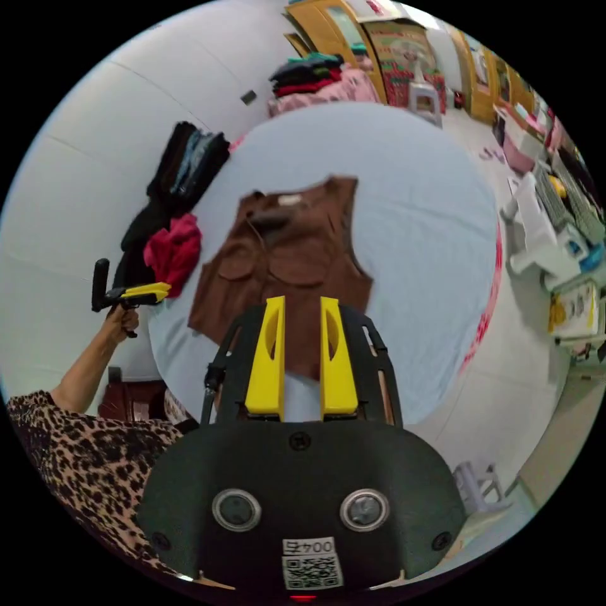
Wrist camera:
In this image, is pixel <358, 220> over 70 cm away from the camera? No
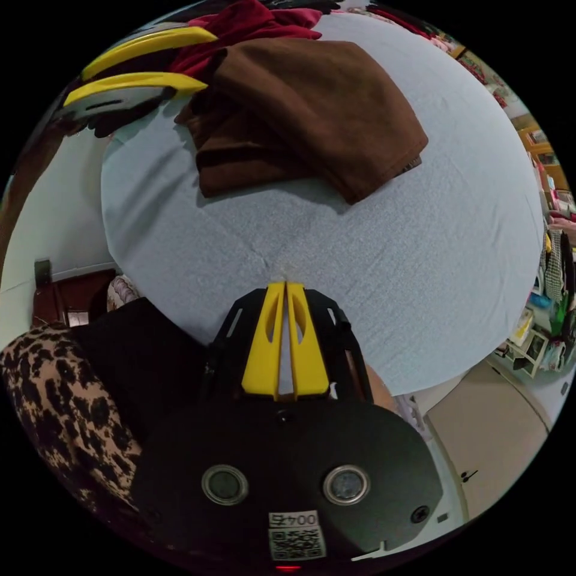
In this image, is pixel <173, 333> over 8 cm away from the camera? Yes
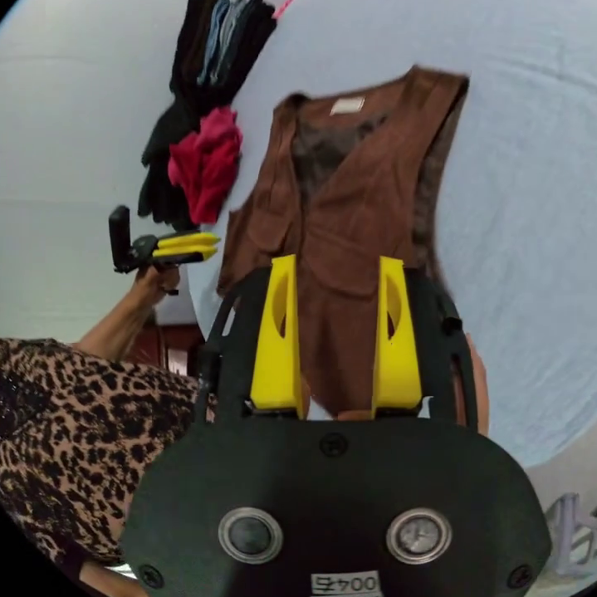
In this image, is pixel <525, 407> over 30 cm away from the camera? No
